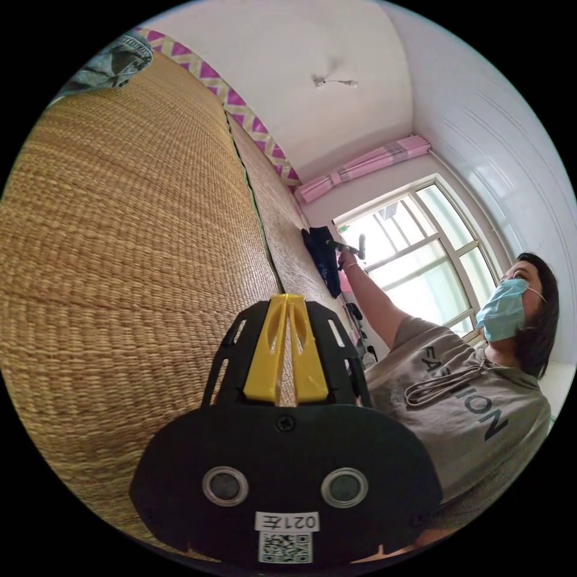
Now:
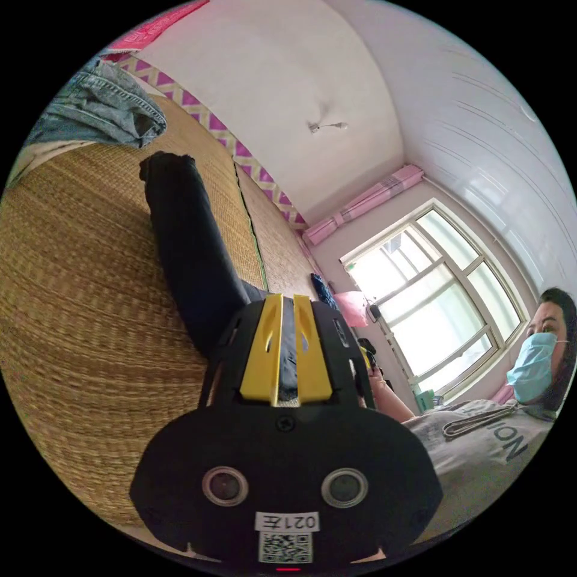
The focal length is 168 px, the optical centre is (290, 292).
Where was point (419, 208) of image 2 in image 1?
[420, 180]
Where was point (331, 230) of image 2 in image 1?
[326, 189]
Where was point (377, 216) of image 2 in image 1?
[376, 181]
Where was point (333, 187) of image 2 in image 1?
[332, 144]
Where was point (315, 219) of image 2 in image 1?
[310, 175]
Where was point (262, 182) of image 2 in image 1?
[255, 133]
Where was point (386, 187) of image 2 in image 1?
[389, 152]
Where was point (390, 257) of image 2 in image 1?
[382, 225]
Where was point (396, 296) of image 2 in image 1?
[384, 265]
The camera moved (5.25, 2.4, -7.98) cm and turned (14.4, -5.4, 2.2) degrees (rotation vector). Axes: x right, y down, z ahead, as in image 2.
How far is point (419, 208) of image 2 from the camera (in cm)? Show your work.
In image 1: (420, 180)
Lens distortion: too large to triangulate
Depth by eye: about 198.9 cm
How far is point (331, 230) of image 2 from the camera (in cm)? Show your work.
In image 1: (326, 189)
Lens distortion: too large to triangulate
Depth by eye: about 256.4 cm
